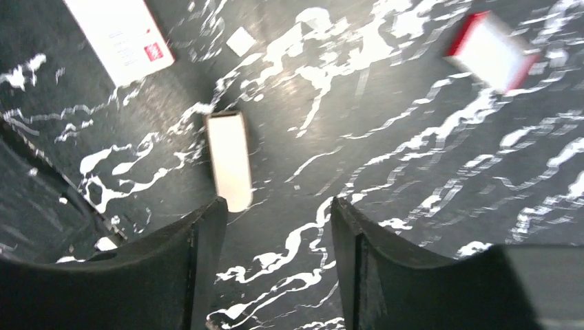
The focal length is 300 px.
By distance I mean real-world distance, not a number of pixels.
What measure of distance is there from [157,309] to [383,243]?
0.202 feet

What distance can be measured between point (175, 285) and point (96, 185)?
172 millimetres

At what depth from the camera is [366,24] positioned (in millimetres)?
219

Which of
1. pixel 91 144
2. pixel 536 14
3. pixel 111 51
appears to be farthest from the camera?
pixel 536 14

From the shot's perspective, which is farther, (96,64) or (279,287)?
(279,287)

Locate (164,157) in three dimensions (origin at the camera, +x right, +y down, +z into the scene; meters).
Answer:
(-0.094, -0.008, 0.218)

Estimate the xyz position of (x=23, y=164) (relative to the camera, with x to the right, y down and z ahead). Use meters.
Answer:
(-0.182, -0.002, 0.200)

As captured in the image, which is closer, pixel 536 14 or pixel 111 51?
pixel 111 51

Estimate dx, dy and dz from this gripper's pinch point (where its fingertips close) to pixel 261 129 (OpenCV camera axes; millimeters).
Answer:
(-16, -47, 78)

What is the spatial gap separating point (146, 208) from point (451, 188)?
0.900ft

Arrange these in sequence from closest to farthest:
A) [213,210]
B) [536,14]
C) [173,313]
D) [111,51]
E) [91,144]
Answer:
[173,313] → [213,210] → [111,51] → [91,144] → [536,14]

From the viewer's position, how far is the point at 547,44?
0.260 metres

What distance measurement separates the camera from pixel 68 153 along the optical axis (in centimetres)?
20.3

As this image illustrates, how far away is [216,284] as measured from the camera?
0.265m

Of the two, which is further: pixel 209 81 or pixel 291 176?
pixel 291 176

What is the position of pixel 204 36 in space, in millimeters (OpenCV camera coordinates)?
(-59, -88, 198)

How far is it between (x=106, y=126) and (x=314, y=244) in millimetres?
191

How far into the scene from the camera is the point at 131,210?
0.226 metres

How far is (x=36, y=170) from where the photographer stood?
203 mm

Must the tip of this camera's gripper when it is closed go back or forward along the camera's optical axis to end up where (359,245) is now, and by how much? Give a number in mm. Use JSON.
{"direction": "back", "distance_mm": 62}

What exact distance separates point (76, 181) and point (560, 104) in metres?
0.426

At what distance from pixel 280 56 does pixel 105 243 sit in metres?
0.197

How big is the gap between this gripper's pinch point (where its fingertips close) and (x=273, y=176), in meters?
0.094

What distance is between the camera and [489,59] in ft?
0.802

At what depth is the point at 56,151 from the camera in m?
0.200

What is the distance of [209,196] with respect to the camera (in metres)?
0.236

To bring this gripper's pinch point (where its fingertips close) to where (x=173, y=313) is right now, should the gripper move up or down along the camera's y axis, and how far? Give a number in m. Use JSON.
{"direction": "down", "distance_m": 0.022}
